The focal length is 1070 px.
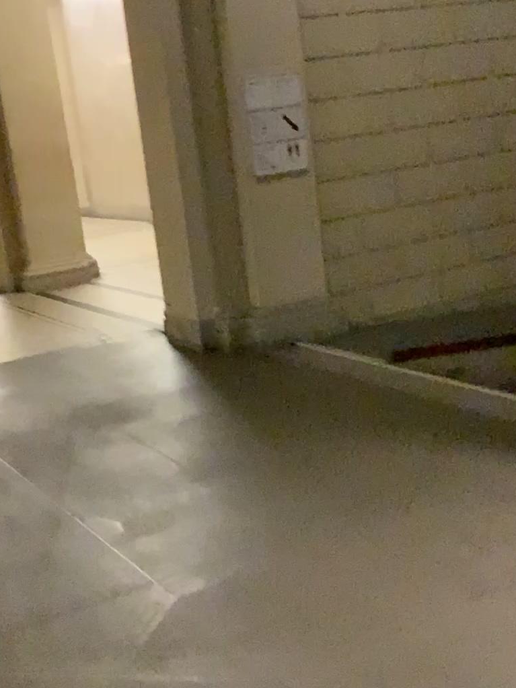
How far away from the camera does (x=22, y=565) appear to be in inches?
163

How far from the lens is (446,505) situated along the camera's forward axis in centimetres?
424

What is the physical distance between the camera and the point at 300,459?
4.92m

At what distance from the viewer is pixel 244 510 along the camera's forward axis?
4.42 meters

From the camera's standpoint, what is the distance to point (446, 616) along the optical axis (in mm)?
3349

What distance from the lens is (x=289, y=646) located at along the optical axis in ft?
10.8

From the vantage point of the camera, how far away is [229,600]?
3.64 metres
